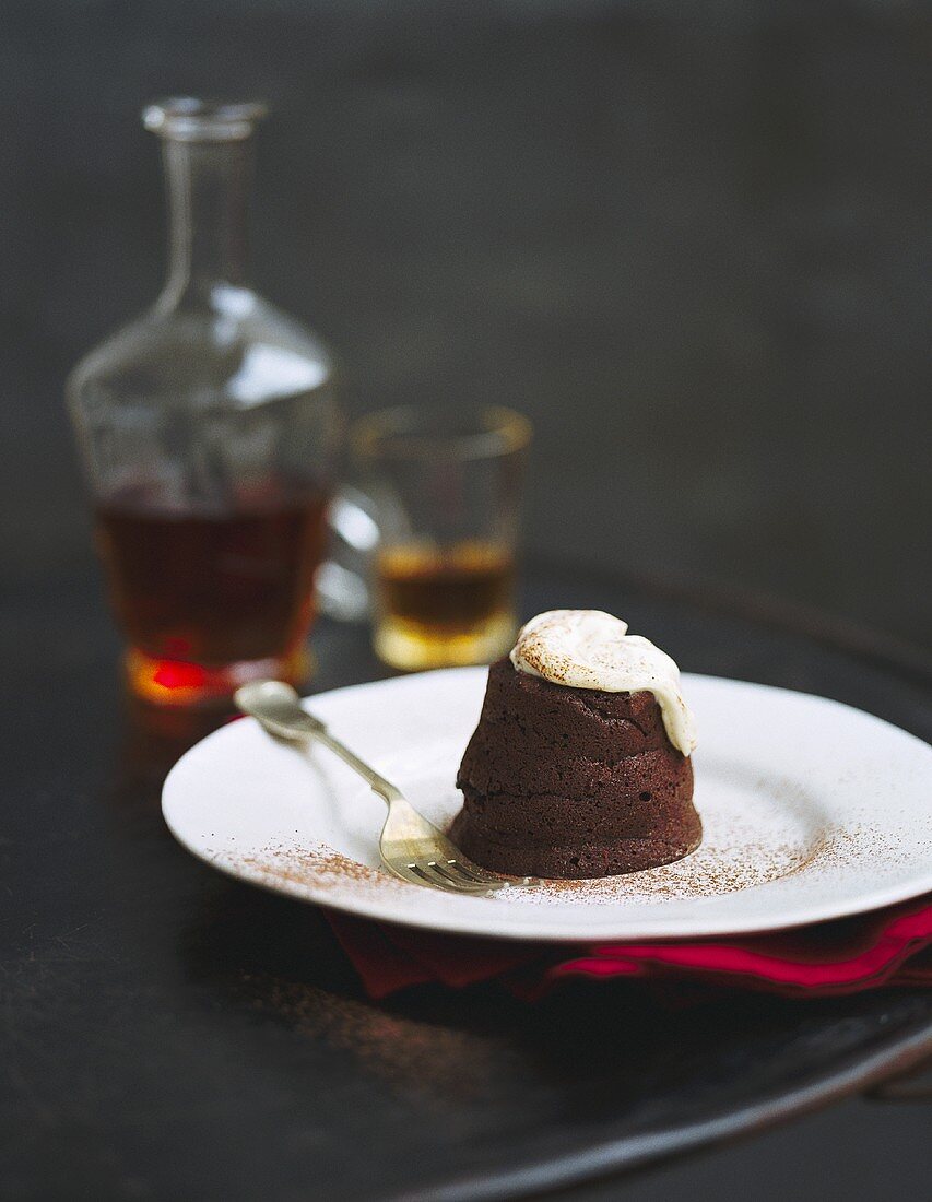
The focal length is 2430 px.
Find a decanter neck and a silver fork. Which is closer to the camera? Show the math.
Decanter neck: at (204, 195), depth ≈ 90.6 cm
Silver fork: at (402, 822), depth ≈ 74.2 cm
Compare the depths: 74.2 < 90.6
Closer to the camera: silver fork
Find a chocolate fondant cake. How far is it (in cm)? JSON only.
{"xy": [574, 772], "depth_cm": 73.1}
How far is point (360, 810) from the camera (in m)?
0.763
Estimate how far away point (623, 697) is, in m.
0.730
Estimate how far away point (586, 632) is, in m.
0.746
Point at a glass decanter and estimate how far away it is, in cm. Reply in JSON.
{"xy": [207, 440], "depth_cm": 90.8}
